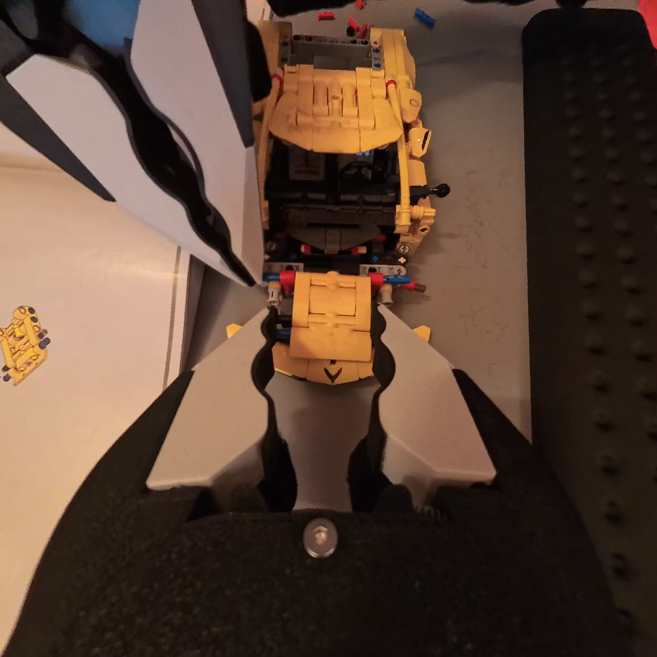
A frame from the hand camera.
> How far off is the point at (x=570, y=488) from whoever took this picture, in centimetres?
14.8
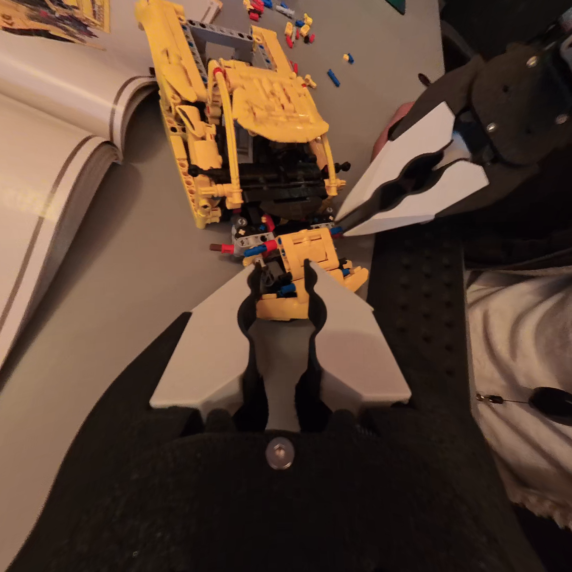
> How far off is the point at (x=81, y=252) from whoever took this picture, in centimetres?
14.6
